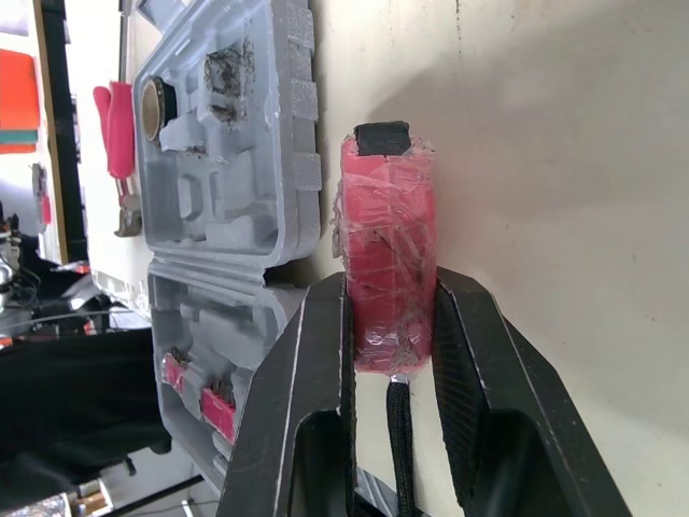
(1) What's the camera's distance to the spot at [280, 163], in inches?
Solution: 5.6
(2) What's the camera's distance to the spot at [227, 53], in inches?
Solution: 7.5
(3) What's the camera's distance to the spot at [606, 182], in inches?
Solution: 3.2
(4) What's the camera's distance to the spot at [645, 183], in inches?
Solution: 3.0
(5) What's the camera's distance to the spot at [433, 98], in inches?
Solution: 4.4
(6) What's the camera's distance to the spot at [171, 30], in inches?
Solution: 8.4
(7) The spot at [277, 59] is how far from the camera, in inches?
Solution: 5.5
